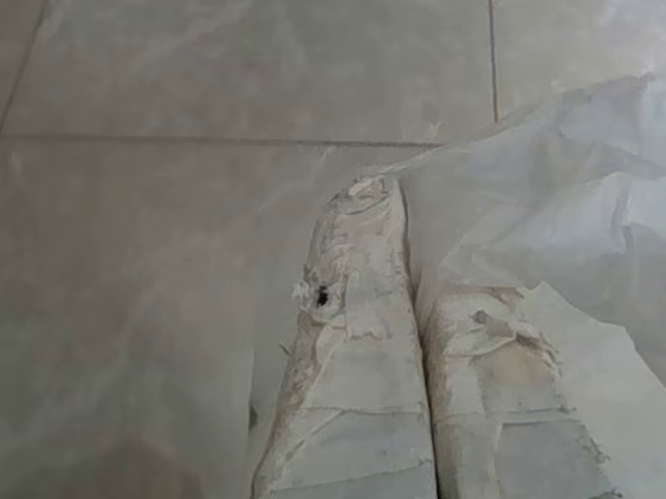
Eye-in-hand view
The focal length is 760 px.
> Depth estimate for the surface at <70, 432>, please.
~74.8 centimeters
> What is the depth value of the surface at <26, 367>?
~78.5 centimeters
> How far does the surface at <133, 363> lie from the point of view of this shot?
~78.1 centimeters
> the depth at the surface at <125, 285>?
~82.6 centimeters
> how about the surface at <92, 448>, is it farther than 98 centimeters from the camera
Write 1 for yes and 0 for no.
0
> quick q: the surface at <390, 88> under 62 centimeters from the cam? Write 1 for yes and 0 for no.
0
